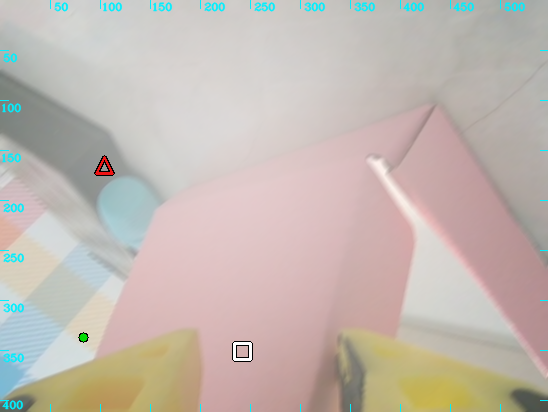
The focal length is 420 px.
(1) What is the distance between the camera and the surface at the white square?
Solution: I'd estimate 5.0 inches.
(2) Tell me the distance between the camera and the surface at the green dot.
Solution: Looks like 29.8 inches.
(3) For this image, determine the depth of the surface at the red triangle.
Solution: It's 11.8 inches away.
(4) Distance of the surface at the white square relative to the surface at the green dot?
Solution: The distance is about 29.3 inches.
